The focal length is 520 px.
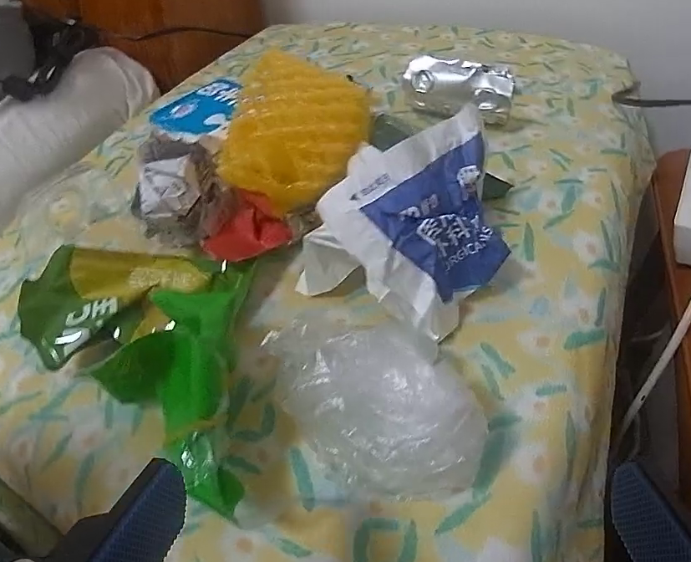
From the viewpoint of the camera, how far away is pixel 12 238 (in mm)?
320

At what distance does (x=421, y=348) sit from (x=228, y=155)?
5.20 inches

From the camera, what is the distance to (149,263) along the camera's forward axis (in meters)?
0.247

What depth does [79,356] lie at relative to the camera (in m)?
0.234

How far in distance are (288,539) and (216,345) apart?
71 mm

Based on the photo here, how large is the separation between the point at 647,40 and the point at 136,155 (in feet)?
1.591

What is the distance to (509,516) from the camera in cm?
15.5

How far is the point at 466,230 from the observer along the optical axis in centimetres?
20.5

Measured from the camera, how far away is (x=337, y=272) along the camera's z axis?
0.234 meters

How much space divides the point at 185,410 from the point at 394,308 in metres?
0.089

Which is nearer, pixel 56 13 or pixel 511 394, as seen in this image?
pixel 511 394

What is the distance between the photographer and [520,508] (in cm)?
15.7

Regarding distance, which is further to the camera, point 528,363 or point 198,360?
point 528,363

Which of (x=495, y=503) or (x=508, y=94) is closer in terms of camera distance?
(x=495, y=503)

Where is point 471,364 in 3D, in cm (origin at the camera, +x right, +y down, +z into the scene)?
(5.1, 3.3, 20.2)

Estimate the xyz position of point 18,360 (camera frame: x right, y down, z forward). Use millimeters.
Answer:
(-179, 39, 237)

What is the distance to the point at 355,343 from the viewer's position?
169 millimetres
